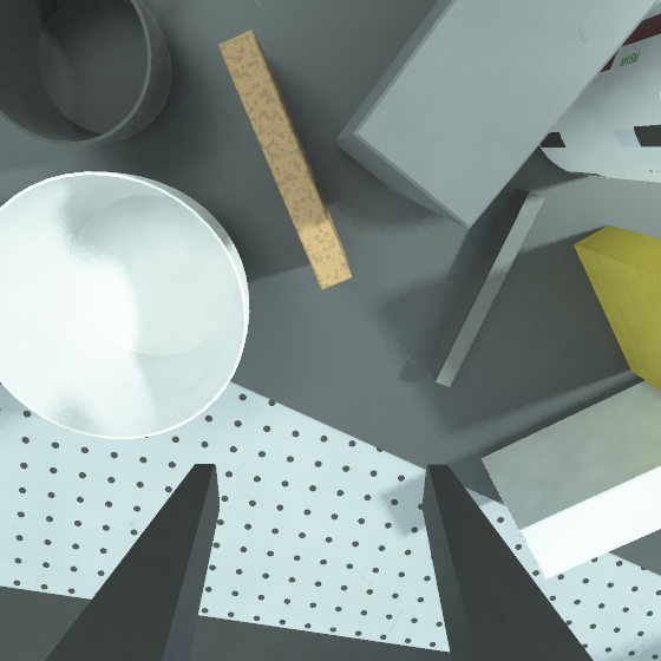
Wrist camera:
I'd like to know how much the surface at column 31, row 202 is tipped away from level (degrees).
85
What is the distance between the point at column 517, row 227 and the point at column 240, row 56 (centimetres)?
15.2
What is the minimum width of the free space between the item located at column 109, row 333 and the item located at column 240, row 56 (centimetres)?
2.8
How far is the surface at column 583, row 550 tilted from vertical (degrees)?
90
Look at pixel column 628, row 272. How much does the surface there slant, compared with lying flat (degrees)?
90
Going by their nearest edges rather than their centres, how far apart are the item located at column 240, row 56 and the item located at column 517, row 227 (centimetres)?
6.9
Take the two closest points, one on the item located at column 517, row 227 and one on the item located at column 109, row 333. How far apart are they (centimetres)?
10.6
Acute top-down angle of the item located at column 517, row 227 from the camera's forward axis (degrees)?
27
